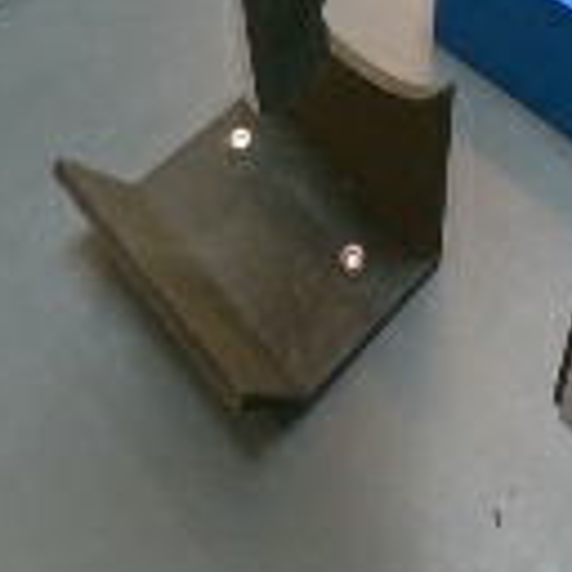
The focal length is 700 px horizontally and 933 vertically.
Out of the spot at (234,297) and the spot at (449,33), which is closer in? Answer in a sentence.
The nearer to the camera, of the spot at (234,297) and the spot at (449,33), is the spot at (234,297).

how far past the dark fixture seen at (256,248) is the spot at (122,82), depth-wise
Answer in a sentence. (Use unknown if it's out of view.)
In this image, the spot at (122,82) is behind the dark fixture seen at (256,248) by roughly 71 mm.

